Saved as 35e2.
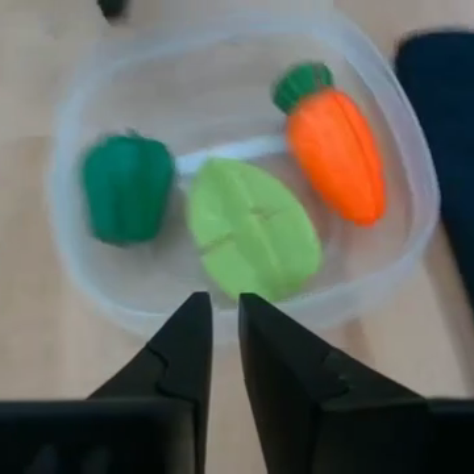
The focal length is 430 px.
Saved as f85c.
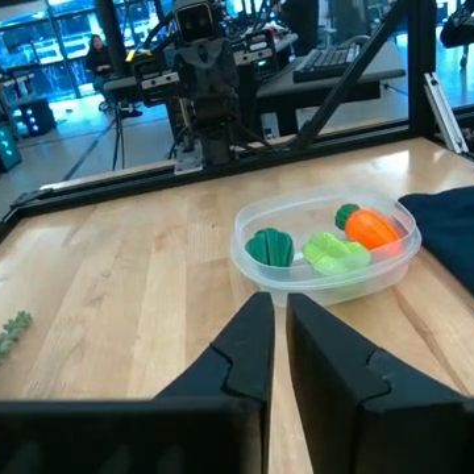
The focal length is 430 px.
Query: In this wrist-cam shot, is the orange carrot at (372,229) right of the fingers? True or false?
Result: True
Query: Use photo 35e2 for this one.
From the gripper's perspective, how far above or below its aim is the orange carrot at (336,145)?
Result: Moving 1.2 in up aligns it.
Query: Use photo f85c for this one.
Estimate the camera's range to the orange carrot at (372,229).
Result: 16.3 in or so.
